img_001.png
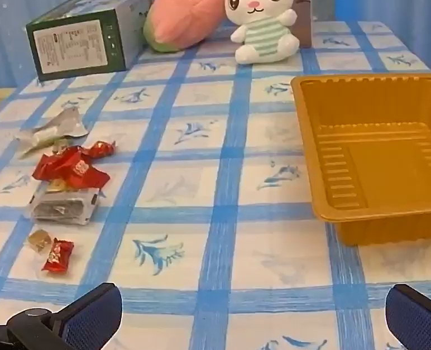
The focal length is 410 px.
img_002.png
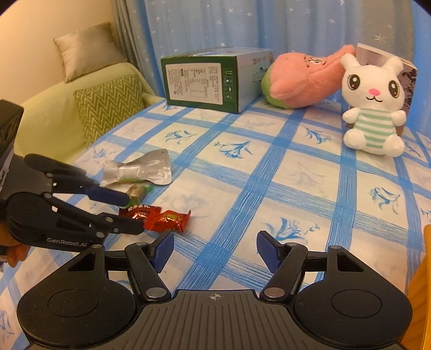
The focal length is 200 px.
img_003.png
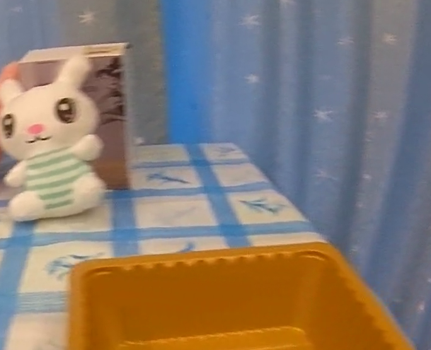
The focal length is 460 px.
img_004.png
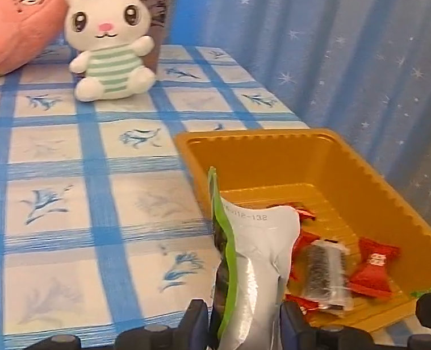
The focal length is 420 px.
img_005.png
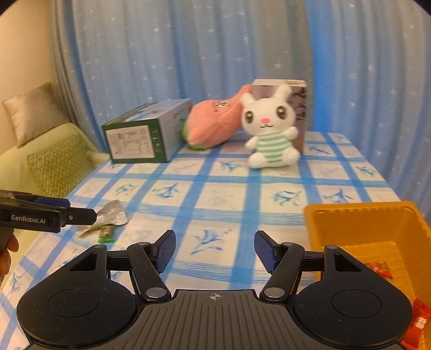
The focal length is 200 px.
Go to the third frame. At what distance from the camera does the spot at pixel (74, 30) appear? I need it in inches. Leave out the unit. 28.3
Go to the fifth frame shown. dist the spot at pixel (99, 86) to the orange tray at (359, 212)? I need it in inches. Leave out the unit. 53.0
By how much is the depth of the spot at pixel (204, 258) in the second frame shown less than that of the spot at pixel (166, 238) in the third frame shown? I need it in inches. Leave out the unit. 12.3
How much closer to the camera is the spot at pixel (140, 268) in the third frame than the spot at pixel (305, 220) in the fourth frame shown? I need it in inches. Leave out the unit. 4.9
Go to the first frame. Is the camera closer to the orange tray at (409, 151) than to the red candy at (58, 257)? No.
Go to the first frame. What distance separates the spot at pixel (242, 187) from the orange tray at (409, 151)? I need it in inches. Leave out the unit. 8.4
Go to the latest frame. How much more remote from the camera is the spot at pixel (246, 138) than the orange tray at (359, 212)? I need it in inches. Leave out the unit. 15.0
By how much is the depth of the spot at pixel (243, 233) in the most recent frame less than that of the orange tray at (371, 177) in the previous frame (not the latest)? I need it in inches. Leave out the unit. 5.7
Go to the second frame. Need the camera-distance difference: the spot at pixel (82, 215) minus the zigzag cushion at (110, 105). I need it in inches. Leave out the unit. -31.2
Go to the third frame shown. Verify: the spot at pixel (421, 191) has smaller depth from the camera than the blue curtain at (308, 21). No.
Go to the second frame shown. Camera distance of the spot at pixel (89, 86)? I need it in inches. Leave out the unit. 35.0
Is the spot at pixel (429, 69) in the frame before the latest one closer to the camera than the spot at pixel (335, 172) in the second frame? No.
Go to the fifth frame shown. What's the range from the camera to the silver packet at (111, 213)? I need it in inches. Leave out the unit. 13.9
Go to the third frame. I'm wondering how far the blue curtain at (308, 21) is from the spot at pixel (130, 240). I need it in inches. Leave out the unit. 18.5
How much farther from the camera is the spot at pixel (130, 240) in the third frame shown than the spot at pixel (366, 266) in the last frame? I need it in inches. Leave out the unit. 17.1
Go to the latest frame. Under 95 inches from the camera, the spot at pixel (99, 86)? Yes.
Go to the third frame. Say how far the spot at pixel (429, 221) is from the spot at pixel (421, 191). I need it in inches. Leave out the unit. 2.8
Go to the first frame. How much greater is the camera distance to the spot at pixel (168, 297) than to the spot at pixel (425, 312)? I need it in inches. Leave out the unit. 10.3
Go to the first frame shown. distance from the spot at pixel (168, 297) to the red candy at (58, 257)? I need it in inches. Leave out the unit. 4.7
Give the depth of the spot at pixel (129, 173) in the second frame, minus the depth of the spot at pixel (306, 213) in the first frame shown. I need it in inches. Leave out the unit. -5.8
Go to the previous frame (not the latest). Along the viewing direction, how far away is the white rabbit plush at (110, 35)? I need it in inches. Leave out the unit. 21.7
